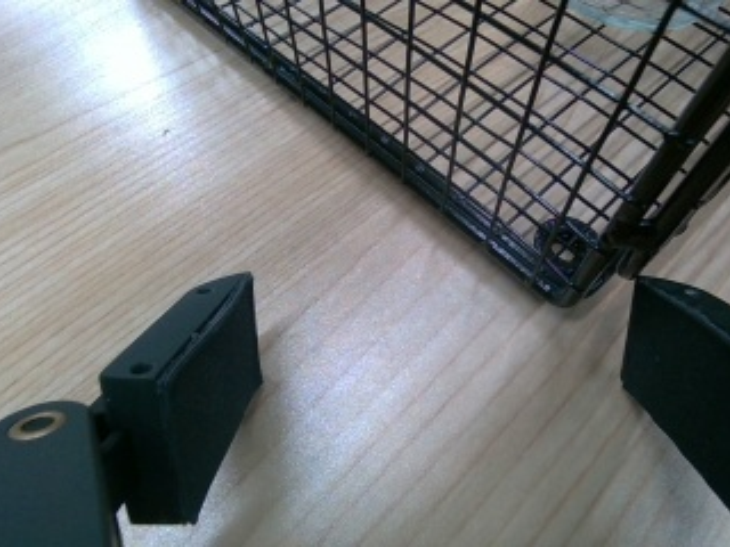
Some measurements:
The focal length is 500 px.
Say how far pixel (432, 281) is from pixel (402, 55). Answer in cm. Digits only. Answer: 7.8
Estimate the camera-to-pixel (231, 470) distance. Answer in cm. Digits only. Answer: 9.7
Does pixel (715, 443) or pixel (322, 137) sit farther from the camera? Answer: pixel (322, 137)
